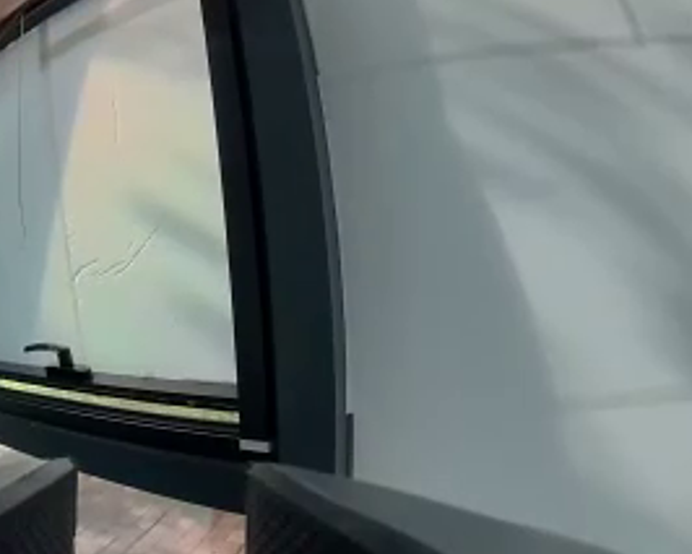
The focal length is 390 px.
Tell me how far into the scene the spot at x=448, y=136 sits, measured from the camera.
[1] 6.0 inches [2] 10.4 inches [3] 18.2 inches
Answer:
3
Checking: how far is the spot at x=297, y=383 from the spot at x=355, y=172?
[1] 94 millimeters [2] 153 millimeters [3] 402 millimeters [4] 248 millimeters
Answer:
4
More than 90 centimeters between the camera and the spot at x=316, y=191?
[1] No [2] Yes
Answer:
1
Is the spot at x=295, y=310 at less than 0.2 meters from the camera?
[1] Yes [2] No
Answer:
2
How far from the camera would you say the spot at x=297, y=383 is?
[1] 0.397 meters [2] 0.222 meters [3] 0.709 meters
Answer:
1
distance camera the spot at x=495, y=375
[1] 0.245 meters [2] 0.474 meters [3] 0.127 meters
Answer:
2
